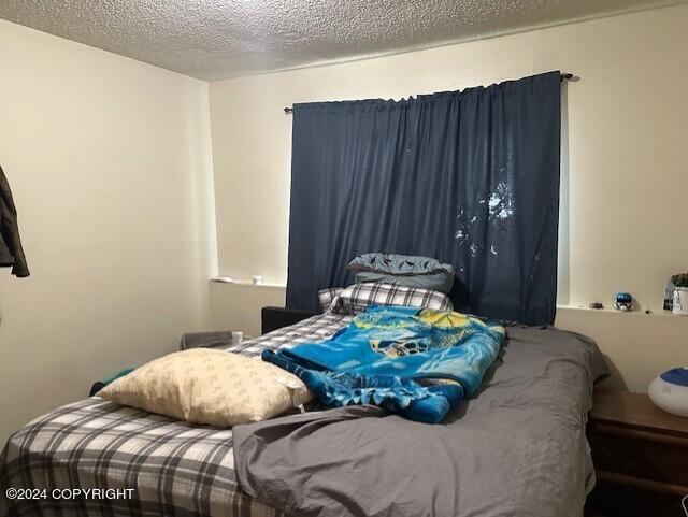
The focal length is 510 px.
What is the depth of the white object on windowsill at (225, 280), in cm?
396.5
